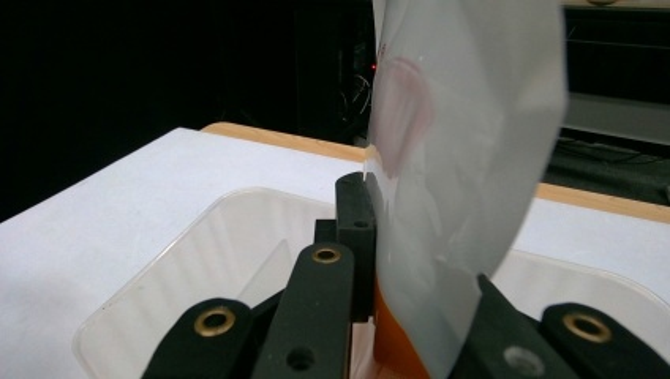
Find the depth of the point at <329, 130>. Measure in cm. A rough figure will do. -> Around 161 centimetres.
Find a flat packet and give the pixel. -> <462, 180>
